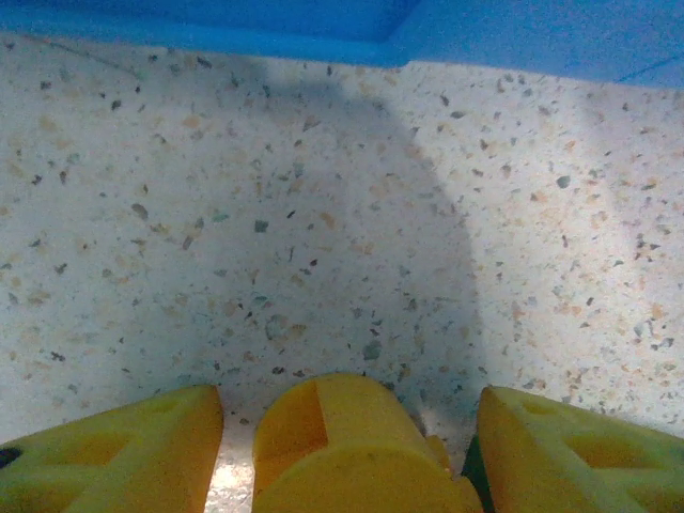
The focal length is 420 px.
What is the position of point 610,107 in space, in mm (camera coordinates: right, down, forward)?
(67, -37, 102)

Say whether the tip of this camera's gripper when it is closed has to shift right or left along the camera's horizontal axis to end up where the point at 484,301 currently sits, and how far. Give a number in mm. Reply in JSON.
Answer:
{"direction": "right", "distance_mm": 34}

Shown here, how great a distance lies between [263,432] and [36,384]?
5.0 cm

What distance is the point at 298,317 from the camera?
3.77 inches

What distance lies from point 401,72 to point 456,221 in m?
0.037

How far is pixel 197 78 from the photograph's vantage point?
88 millimetres

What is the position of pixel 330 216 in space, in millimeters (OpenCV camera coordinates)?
(-3, -9, 95)

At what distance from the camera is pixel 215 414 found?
0.292 ft

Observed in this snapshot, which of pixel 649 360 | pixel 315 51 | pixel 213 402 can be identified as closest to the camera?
pixel 315 51

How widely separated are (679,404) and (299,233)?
0.113m

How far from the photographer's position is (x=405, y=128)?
0.313ft

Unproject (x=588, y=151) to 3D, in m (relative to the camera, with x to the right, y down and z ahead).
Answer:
(0.061, -0.026, 0.102)

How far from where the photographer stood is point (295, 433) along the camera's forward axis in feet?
0.283

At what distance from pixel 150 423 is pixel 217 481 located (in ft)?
0.115

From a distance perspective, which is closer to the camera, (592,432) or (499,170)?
(592,432)

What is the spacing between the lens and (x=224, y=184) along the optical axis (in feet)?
0.298

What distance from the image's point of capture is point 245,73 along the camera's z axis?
89mm

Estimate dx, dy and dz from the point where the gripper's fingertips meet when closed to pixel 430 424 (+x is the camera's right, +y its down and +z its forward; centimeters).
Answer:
(2.1, 0.8, 1.0)

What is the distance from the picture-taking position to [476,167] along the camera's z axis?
9.9 cm

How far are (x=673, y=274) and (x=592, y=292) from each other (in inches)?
0.95

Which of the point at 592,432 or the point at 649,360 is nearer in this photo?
the point at 592,432

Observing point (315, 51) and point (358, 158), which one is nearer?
point (315, 51)

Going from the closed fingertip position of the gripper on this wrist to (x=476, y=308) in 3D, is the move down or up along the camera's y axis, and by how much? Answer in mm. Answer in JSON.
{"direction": "up", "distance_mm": 21}

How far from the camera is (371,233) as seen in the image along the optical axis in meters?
0.096

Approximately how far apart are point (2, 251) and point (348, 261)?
0.073m

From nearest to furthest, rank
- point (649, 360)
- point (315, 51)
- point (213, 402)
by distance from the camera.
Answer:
1. point (315, 51)
2. point (213, 402)
3. point (649, 360)

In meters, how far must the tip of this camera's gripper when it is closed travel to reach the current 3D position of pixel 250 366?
0.024
